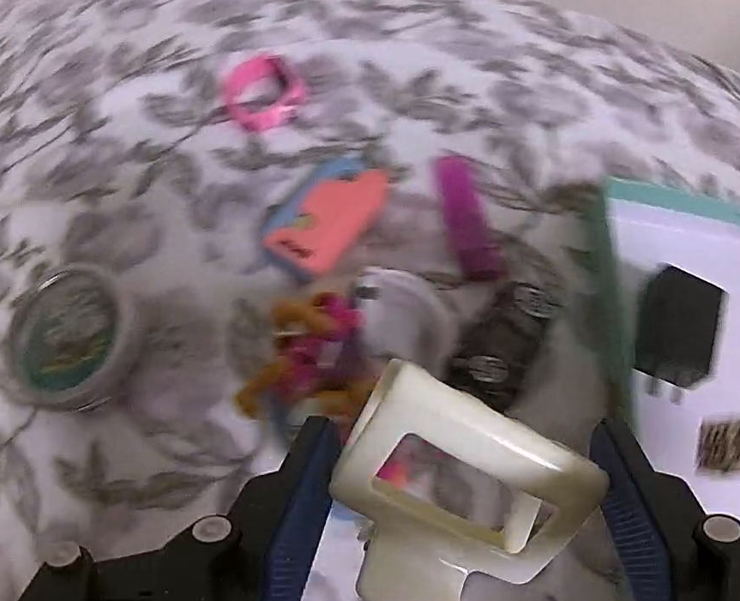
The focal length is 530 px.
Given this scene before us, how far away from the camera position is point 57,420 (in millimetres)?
223

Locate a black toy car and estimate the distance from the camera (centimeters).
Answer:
(507, 344), 21.2 centimeters

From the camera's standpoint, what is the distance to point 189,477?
0.215 meters

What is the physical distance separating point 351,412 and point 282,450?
6.2 centimetres

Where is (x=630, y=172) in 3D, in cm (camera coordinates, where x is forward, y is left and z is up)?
(31.1, -17.0, 8.6)

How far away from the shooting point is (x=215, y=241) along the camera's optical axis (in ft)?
0.898

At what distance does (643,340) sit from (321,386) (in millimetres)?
156

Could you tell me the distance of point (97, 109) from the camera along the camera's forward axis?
324 mm

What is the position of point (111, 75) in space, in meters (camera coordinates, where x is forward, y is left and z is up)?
(0.342, 0.204, 0.167)

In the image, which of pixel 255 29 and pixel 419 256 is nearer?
pixel 419 256

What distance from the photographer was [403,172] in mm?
300

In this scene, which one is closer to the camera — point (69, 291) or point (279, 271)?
point (69, 291)

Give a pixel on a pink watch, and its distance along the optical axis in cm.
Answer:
(261, 95), 33.0 cm

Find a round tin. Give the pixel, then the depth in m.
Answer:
(73,325), 0.215 m

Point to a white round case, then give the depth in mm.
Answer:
(398, 309), 252 mm

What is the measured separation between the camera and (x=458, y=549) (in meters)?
0.107

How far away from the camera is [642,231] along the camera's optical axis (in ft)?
0.931

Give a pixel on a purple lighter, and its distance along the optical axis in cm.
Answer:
[467,218], 27.6 cm

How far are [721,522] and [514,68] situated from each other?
359 mm

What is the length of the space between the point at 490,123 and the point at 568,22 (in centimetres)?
17.7

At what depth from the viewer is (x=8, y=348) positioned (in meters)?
0.204

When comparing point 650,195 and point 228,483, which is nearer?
point 228,483
